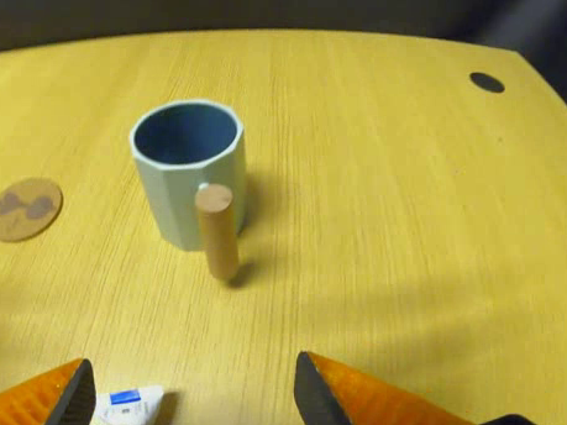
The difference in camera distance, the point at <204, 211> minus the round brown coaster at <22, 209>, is -111mm.
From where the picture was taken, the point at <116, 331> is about 256mm away.
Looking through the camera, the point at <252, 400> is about 231mm away.
